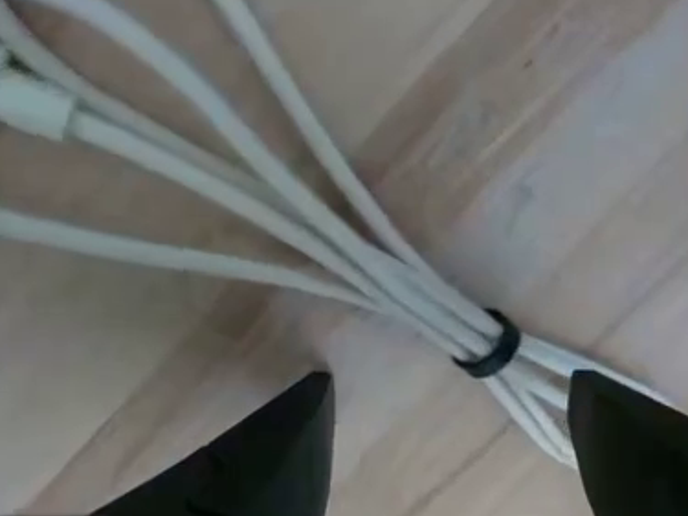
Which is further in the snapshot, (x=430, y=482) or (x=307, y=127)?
(x=430, y=482)

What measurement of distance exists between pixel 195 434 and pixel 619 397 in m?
0.074

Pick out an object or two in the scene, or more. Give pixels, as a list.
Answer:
- black tie (490, 347)

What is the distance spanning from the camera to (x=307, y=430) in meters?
0.083

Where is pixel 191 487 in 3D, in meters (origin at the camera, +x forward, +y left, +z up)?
(0.065, 0.016, -0.025)

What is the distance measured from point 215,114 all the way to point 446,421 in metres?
0.080

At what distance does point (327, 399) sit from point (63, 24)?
2.47 inches

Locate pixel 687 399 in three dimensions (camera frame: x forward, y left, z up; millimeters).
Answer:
(150, -92, -38)

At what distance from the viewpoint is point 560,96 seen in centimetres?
9.9

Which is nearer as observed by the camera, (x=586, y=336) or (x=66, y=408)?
(x=66, y=408)

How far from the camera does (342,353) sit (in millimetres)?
110

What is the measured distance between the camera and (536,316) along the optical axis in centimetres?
12.0

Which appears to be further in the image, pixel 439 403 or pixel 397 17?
pixel 439 403

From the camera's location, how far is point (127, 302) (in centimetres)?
9.4

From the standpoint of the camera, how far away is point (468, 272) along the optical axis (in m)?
0.110

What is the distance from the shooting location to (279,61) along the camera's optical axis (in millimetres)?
83

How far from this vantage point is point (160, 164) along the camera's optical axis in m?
0.084
